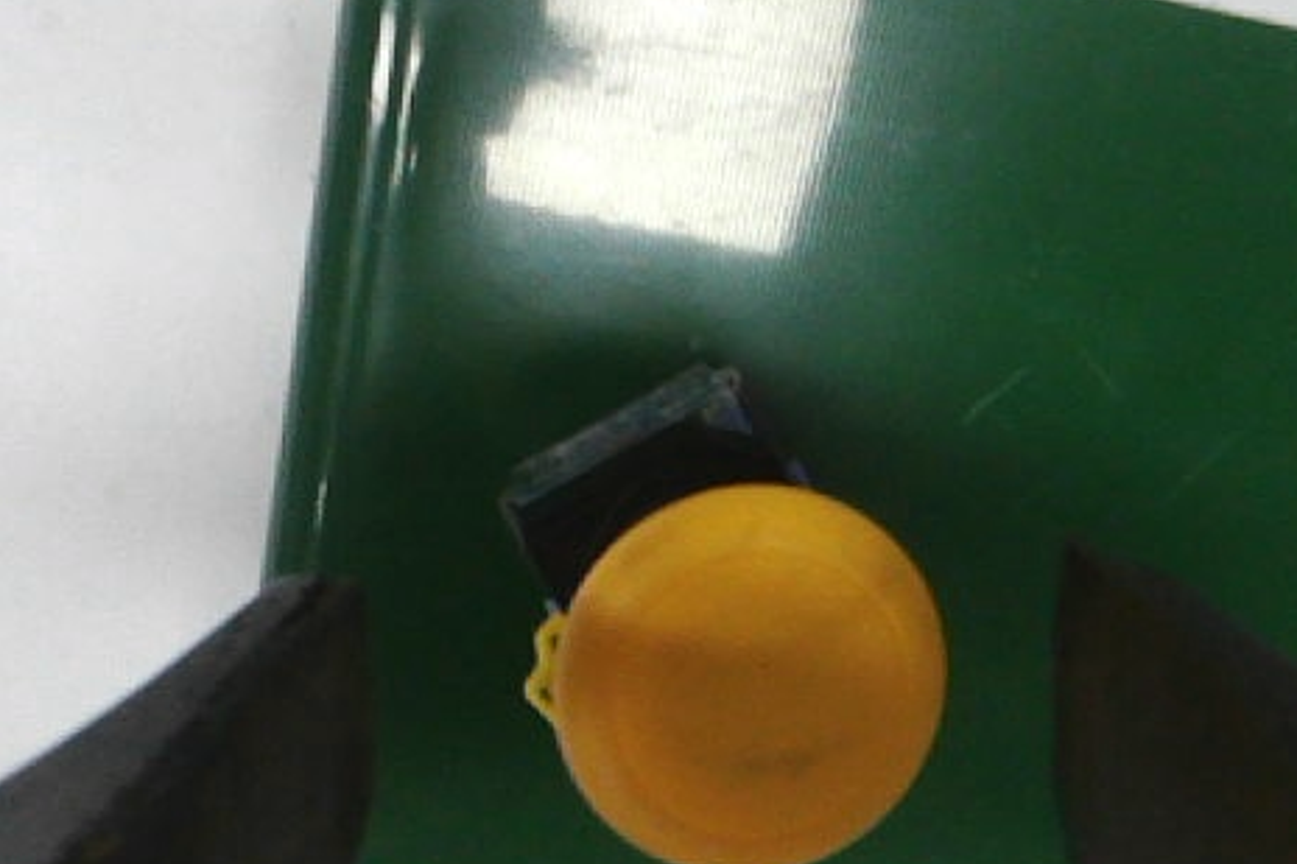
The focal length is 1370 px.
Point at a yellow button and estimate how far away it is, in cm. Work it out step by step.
Position in the image: (742, 672)
Opposite edges: (606, 822), (891, 537)
Size in pixels = sqrt((891 - 606)^2 + (822 - 537)^2) = 403 px
True size: about 4.2 cm
Distance from the camera = focal length * true size / size in pixels = 1370 * 4.2 / 403 = 14.3 cm
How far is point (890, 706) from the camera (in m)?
0.144
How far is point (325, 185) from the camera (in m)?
0.190
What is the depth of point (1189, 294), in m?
0.212
